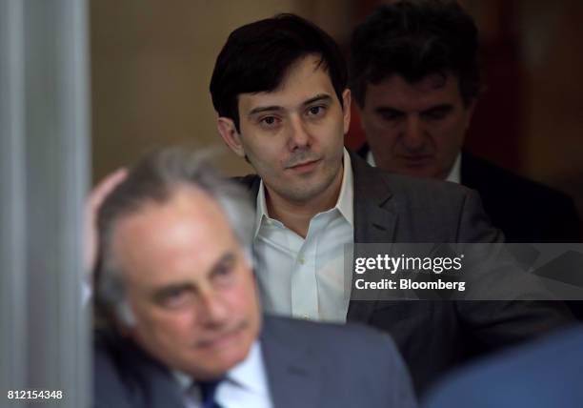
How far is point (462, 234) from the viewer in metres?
5.80

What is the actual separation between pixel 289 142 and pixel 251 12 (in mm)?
353

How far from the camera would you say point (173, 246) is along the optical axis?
3.99 meters

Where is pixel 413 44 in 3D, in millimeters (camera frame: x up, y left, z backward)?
(445, -342, -6727)

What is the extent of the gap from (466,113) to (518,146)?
1.57 meters

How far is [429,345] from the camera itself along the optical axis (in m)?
5.51

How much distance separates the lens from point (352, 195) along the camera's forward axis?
5.83 metres

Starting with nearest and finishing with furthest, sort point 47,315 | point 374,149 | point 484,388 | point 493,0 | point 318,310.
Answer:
point 484,388
point 47,315
point 318,310
point 374,149
point 493,0

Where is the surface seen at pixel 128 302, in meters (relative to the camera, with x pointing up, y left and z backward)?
(-0.17, 0.28, -4.07)

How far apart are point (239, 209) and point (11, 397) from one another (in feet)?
1.80

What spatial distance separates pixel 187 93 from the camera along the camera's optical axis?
212 inches

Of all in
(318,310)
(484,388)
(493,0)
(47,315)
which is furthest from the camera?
(493,0)

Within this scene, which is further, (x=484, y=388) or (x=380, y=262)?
(x=380, y=262)

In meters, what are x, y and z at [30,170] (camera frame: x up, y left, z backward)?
(0.05, 0.41, -3.80)

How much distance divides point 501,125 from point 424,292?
3.09m

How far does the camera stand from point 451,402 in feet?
9.92

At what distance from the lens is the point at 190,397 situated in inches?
163

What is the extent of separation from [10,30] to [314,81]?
1.86 meters

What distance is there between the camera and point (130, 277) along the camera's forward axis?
4.04m

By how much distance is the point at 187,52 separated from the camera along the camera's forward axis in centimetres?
541

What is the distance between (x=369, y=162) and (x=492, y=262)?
970mm

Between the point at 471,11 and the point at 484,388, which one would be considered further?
the point at 471,11

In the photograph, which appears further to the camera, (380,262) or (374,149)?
(374,149)
